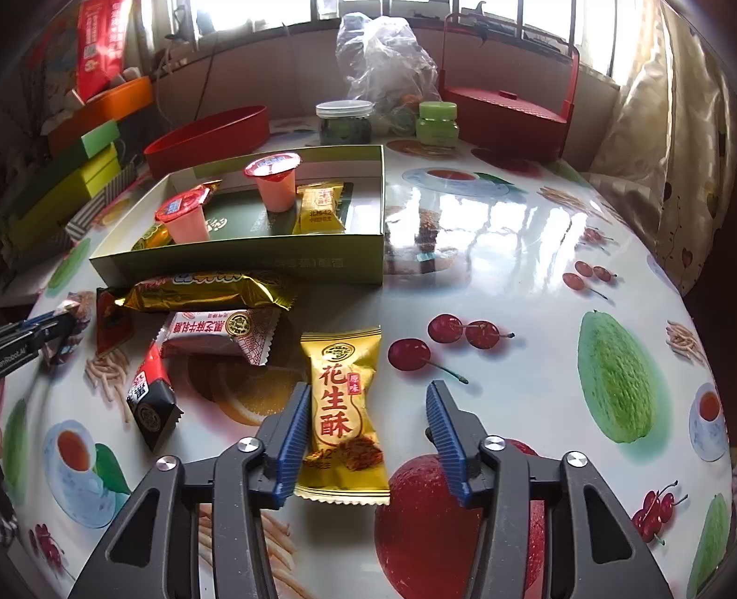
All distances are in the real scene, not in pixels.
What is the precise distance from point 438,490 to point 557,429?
6.7 cm

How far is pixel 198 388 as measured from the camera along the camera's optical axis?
127mm

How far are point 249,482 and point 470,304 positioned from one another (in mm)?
141

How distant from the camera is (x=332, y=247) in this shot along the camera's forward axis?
0.490 feet

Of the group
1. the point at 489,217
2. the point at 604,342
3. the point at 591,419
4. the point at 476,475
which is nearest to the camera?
the point at 476,475

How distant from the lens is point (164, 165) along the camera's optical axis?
0.29m

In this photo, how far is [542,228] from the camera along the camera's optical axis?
8.40 inches

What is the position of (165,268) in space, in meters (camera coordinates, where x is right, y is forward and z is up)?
(-0.136, 0.158, 0.022)

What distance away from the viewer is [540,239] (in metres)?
0.20

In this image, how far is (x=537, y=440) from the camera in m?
0.10

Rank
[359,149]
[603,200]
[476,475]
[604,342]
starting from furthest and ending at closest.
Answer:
1. [603,200]
2. [359,149]
3. [604,342]
4. [476,475]

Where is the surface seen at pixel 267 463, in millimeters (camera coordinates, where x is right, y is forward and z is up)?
(-28, 67, -45)

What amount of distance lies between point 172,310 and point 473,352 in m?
0.18

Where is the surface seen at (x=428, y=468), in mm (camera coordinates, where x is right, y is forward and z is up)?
(25, 103, -70)

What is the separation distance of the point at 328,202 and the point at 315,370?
0.417 feet

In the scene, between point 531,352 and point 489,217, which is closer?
point 531,352

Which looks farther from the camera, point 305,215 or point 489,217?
point 489,217

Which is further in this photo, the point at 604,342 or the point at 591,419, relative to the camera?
the point at 604,342

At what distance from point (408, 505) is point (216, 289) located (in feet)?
0.46

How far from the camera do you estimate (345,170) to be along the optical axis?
0.841 feet

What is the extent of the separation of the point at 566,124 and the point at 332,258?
1.511ft

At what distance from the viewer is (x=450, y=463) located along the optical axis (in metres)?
0.07

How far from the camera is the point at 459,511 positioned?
0.09 m
